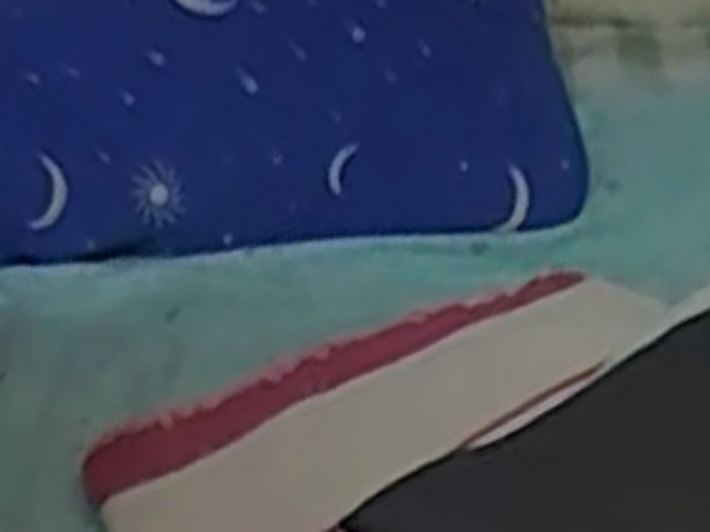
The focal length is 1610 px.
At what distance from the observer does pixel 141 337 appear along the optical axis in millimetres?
950

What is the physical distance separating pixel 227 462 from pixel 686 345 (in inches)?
9.88

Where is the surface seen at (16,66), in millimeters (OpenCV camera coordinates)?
(-225, -132, 1064)

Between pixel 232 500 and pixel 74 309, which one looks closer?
pixel 232 500

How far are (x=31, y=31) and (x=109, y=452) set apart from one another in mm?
363

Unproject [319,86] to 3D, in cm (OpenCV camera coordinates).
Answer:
(-2.4, -12.2, 109.2)

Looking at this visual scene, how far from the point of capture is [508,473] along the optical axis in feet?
2.556

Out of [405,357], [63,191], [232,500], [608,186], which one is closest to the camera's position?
[232,500]

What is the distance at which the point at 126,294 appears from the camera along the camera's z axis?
103.3 centimetres

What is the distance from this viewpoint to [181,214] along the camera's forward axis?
1.075 m

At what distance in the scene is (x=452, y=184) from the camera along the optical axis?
110.9 cm

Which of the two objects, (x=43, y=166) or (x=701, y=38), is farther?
(x=701, y=38)

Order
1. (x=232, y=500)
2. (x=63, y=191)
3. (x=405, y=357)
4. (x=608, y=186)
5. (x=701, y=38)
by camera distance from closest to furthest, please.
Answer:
(x=232, y=500) < (x=405, y=357) < (x=63, y=191) < (x=608, y=186) < (x=701, y=38)

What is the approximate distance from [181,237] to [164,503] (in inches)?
11.90

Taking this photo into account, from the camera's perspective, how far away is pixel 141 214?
3.489ft

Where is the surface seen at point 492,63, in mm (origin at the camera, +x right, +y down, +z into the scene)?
(99, -145, 1163)

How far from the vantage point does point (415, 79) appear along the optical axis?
112.4 cm

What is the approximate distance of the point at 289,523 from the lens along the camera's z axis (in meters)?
0.760

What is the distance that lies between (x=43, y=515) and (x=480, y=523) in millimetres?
235

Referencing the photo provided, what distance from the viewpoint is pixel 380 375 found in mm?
914

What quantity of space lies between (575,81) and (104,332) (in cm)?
45.8

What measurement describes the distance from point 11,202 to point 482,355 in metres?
0.334

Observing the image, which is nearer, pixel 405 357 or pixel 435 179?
pixel 405 357
